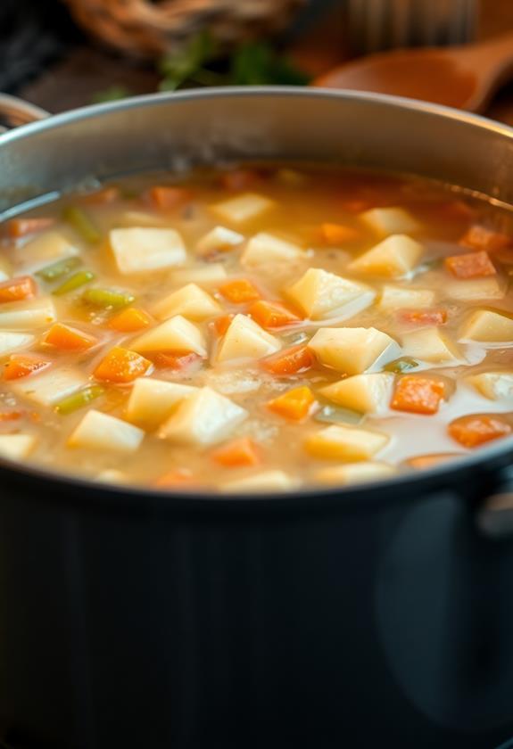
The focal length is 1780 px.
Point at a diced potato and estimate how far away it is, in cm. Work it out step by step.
Pixel: (353, 349)
Opposite edges: (308, 345), (400, 351)
Size in the image = sqrt((400 - 308)^2 + (351 - 345)^2) = 92 px
True size ≈ 2.8 cm
Depth = focal length * true size / size in the image = 1780 * 2.8 / 92 = 54.2 cm
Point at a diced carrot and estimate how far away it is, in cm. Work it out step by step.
Pixel: (121, 366)
Opposite edges: (94, 371), (151, 362)
Size in the image = sqrt((151 - 94)^2 + (371 - 362)^2) = 58 px
True size ≈ 1.7 cm
Depth = focal length * true size / size in the image = 1780 * 1.7 / 58 = 52.2 cm
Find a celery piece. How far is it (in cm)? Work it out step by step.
Pixel: (107, 299)
Opposite edges: (82, 296), (134, 300)
Size in the image = sqrt((134 - 82)^2 + (300 - 296)^2) = 52 px
True size ≈ 1.7 cm
Depth = focal length * true size / size in the image = 1780 * 1.7 / 52 = 58.2 cm
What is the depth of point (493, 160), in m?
0.599
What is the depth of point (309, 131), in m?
0.635
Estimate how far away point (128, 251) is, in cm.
60.3
